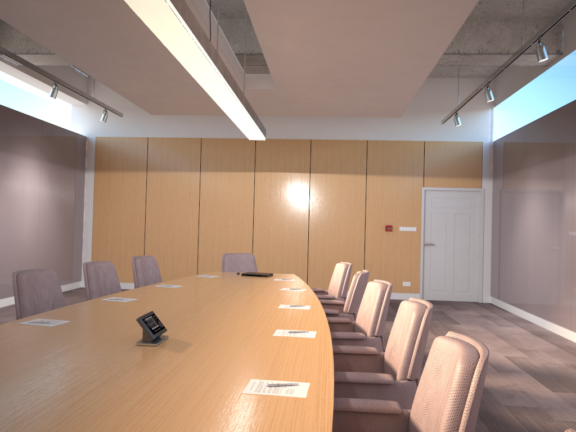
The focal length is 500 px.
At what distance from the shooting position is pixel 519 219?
318 inches

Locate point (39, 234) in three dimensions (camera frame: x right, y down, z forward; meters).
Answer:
(-4.24, 0.32, 8.50)

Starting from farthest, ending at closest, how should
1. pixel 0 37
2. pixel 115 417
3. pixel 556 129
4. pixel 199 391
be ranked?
pixel 0 37 → pixel 556 129 → pixel 199 391 → pixel 115 417

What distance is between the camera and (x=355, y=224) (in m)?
9.61

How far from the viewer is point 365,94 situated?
653 centimetres

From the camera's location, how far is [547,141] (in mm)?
7114

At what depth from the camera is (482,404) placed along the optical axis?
3.90 meters

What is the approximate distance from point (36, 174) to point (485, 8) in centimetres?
734

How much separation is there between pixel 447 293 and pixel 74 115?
8170 mm

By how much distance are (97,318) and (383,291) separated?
6.29ft

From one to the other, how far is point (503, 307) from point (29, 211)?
8207 mm

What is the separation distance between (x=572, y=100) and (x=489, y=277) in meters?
4.02

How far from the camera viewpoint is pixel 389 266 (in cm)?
954

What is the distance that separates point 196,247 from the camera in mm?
9838

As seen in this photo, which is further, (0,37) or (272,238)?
(272,238)

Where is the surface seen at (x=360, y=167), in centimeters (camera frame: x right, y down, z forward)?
(140, -93, 962)

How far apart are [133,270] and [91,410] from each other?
163 inches

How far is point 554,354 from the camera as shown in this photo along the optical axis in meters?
5.57

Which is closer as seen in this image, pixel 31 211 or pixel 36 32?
pixel 36 32

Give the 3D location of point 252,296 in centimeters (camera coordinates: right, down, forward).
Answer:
(-30, 68, 422)

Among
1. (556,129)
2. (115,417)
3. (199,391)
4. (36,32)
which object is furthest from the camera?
(556,129)

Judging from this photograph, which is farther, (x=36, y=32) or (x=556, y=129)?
(x=556, y=129)

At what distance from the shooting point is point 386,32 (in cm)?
445
